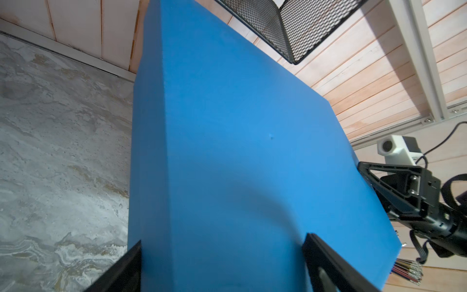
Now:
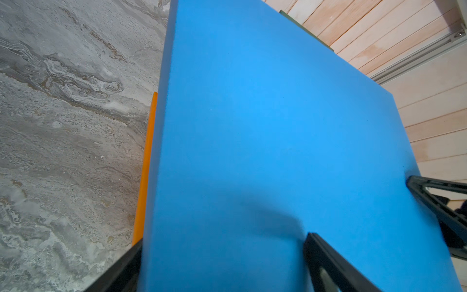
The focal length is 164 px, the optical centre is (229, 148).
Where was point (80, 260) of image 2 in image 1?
out of view
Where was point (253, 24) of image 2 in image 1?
out of view
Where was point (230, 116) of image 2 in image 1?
out of view
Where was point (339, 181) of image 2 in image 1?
out of view
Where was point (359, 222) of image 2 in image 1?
out of view
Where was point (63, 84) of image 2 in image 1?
[80, 272]
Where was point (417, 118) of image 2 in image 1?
hidden
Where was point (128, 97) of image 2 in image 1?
hidden
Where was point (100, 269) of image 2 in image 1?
out of view
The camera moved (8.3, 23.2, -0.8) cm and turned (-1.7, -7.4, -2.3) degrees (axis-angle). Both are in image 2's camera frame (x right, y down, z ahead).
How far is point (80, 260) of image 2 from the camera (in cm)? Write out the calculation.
In image 1: out of view, so can't triangulate
Depth ≈ 20.9 cm
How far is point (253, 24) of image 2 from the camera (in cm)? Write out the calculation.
In image 1: out of view, so can't triangulate
Depth ≈ 12.8 cm
